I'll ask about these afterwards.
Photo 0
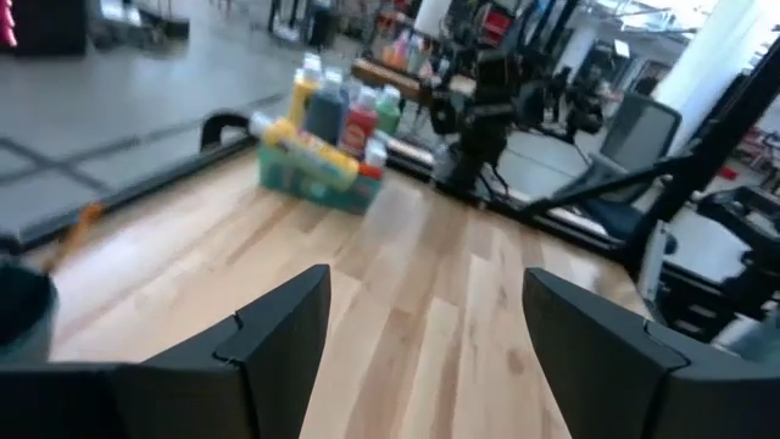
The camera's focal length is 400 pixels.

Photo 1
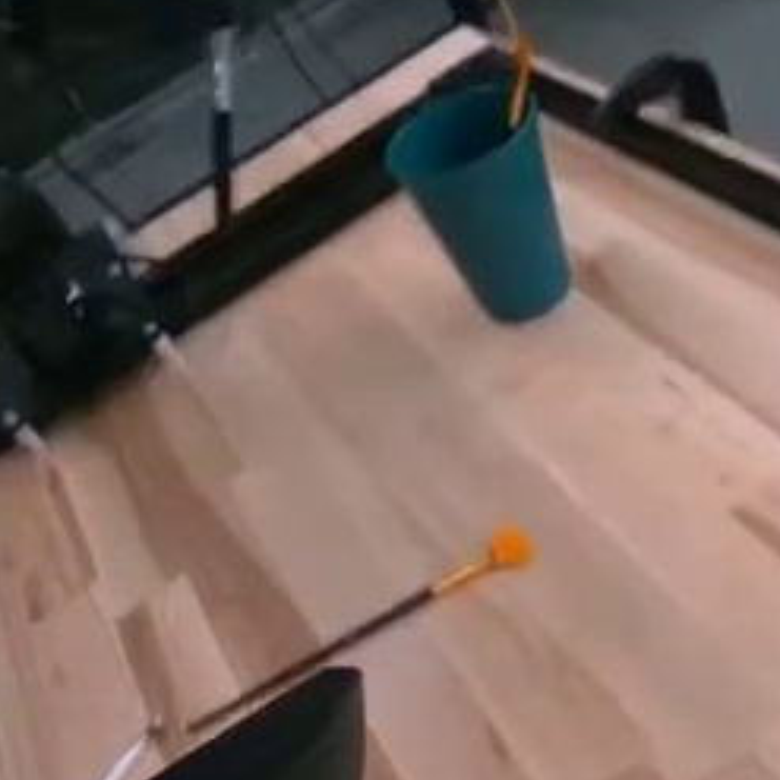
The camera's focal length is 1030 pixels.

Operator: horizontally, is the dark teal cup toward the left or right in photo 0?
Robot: Left.
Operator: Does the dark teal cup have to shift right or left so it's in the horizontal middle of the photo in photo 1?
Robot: Left.
